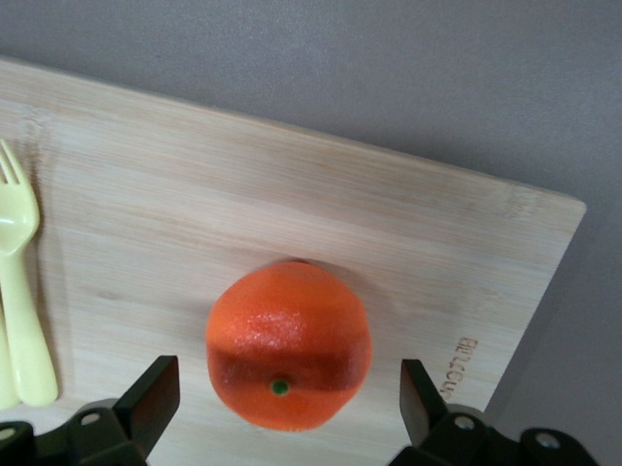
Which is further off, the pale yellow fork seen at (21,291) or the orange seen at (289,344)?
pale yellow fork
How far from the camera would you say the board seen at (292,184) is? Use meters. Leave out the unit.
0.179
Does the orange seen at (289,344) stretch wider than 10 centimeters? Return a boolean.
false
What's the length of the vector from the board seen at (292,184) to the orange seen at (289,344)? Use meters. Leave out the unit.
0.073
